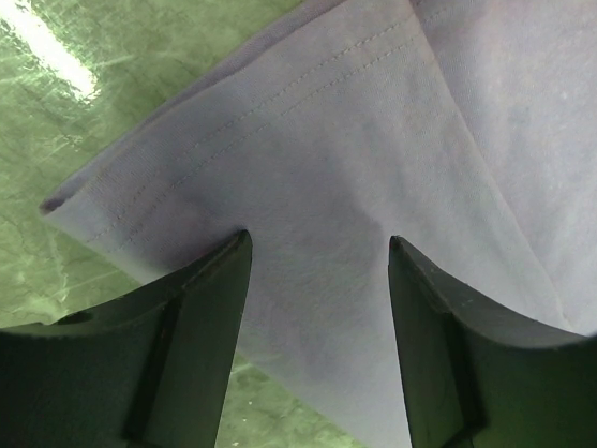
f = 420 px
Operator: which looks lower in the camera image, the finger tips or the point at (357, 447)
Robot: the point at (357, 447)
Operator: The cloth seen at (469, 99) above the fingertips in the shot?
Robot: yes
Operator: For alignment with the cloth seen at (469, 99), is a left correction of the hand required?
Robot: no
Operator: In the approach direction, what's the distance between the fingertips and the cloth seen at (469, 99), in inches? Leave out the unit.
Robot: 1.9
